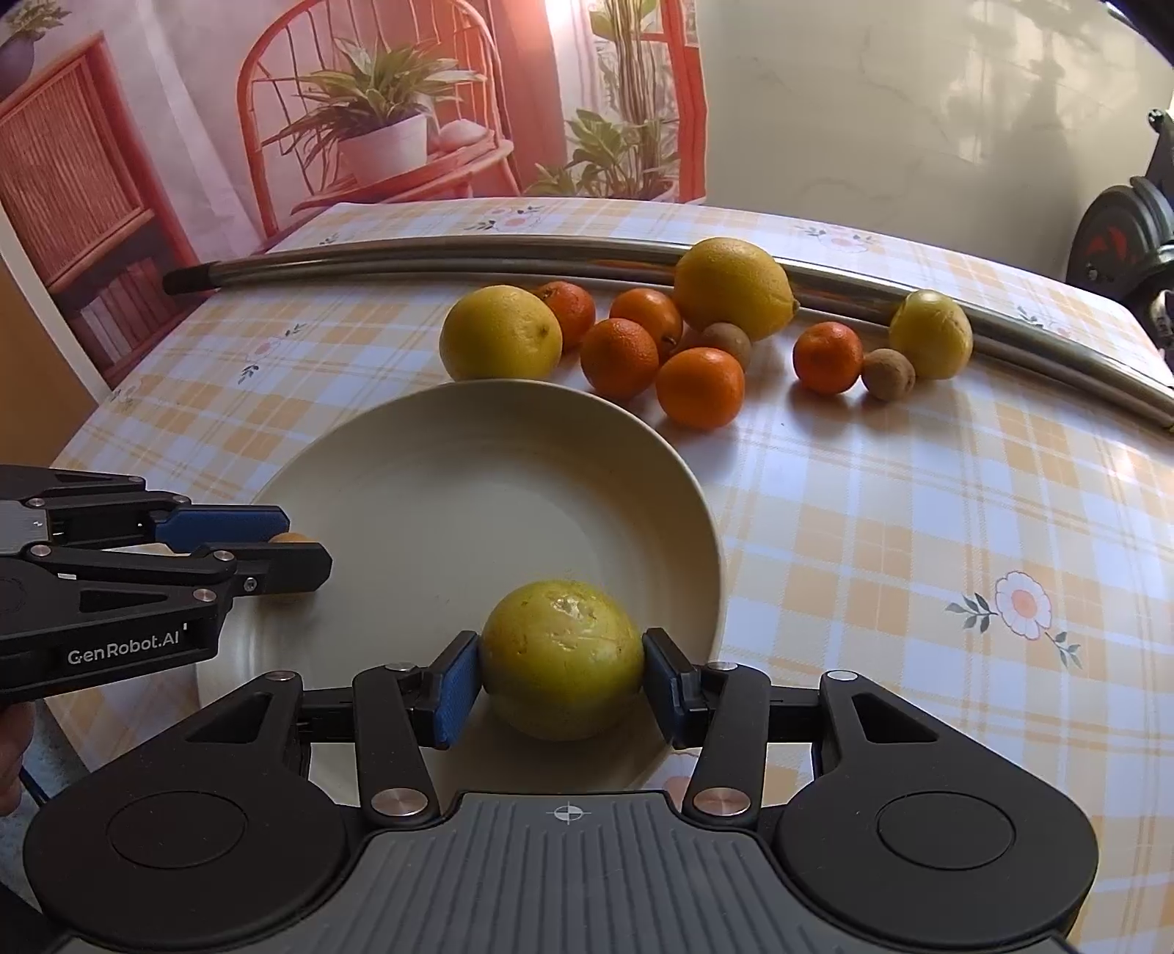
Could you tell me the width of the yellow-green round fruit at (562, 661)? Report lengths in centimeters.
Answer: about 3.8 cm
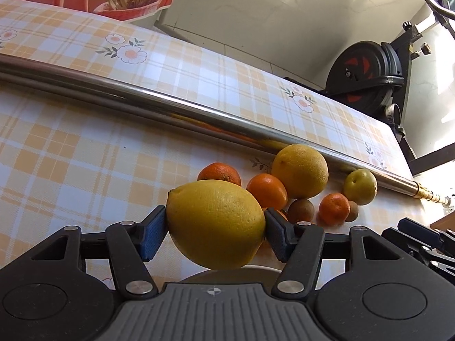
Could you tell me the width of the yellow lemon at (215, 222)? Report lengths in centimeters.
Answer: about 5.0 cm
